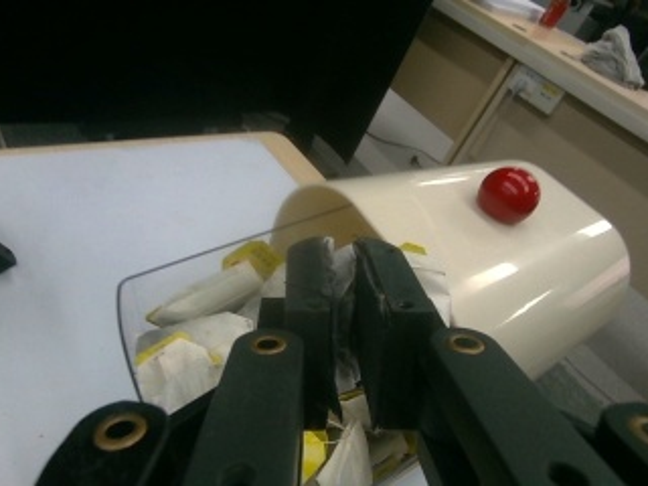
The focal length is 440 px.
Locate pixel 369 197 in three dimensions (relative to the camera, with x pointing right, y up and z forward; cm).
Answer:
(1.9, 1.9, 18.5)

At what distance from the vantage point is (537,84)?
1508 mm

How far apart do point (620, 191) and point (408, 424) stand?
161.4 centimetres

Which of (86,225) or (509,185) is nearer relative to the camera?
(509,185)

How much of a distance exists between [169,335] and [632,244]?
1.597m

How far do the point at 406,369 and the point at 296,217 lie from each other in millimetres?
158

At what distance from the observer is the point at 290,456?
4.9 cm

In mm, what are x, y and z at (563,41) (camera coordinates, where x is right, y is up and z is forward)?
(900, 758, 1697)

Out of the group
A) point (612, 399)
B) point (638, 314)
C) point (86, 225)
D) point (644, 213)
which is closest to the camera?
point (86, 225)

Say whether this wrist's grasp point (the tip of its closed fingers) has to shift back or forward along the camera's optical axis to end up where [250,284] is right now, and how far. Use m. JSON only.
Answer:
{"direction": "forward", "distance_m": 0.096}

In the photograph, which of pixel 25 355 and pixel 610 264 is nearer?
pixel 610 264

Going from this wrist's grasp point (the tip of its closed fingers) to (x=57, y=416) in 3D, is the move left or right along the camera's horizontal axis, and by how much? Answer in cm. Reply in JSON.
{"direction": "left", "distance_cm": 17.5}

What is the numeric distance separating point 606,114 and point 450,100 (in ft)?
1.844

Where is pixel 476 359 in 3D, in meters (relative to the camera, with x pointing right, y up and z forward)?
(0.023, -0.018, 0.068)

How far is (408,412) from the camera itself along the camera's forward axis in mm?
82

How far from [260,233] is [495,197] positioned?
11.76 inches

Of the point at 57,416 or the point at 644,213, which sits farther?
the point at 644,213

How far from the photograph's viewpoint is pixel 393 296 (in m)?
0.082

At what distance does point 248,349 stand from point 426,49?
6.388 ft

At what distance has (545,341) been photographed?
18.9 cm

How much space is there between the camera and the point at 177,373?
18.9cm

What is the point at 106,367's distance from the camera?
308mm

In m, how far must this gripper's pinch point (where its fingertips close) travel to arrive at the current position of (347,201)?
0.083

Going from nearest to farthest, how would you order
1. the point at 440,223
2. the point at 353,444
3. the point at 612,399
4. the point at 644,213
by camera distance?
1. the point at 353,444
2. the point at 440,223
3. the point at 644,213
4. the point at 612,399

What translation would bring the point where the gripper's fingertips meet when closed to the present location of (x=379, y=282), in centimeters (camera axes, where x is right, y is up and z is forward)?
(0.9, -0.1, -2.5)

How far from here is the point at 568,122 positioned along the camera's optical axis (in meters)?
1.471

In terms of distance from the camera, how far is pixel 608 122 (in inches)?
54.57
